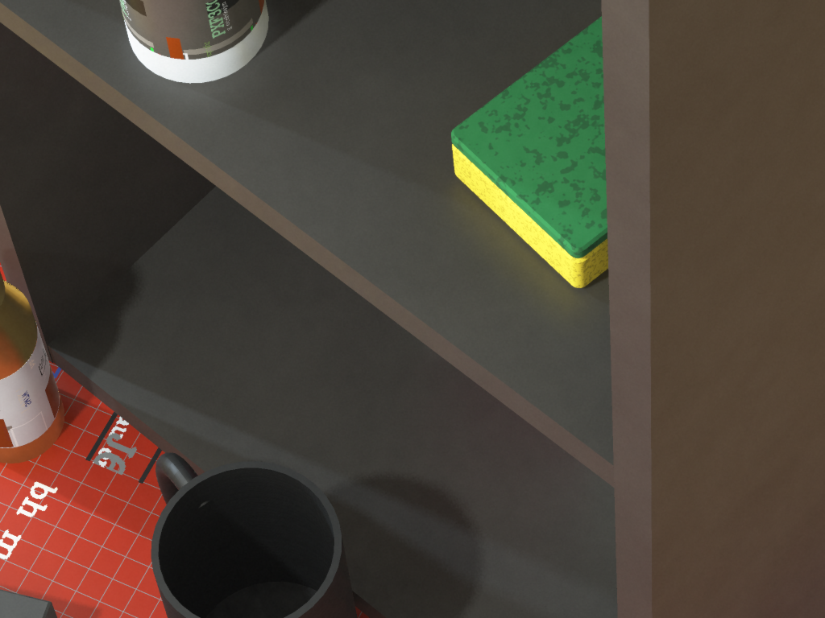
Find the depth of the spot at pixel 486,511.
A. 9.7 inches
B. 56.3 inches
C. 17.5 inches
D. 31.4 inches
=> B. 56.3 inches
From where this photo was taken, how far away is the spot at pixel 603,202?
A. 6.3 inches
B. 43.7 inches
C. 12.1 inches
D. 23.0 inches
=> B. 43.7 inches
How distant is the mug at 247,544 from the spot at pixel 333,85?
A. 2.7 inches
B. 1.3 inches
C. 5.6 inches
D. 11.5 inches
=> D. 11.5 inches
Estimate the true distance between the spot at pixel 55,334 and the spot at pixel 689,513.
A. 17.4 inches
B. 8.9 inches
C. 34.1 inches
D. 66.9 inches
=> A. 17.4 inches
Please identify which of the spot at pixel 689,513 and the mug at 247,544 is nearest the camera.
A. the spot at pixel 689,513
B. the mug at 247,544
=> A. the spot at pixel 689,513
